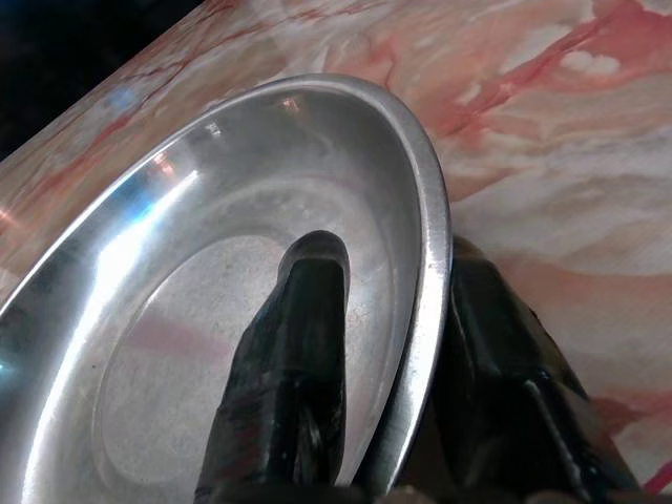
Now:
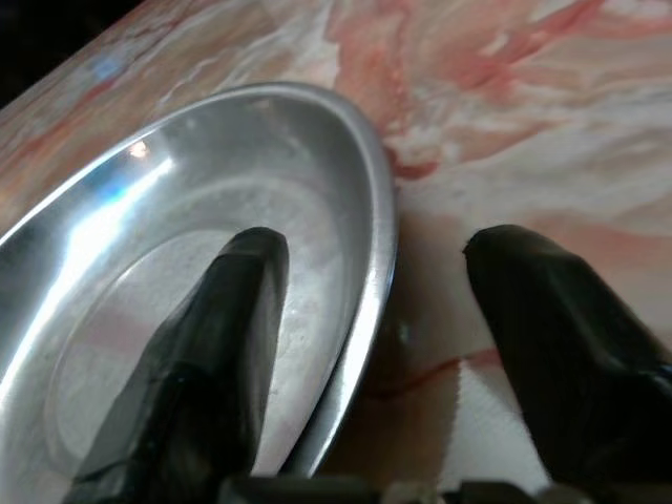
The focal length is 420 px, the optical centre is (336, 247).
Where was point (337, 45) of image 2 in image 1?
hidden
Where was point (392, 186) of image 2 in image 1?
moved
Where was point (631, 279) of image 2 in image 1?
[570, 313]
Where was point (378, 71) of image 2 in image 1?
hidden
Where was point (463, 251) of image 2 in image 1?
moved
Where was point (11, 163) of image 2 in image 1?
[34, 197]
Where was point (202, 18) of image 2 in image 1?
[210, 58]
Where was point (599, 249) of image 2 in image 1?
[547, 286]
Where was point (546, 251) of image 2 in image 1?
on the gripper
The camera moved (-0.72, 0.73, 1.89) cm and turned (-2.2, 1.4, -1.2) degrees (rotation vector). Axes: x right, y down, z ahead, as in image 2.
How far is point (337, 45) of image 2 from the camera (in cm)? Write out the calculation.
In image 1: hidden, so can't triangulate
Depth by eye ~ 23.7 cm
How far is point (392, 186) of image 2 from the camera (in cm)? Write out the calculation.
In image 1: it moved, so can't triangulate
Depth by eye ~ 11.1 cm
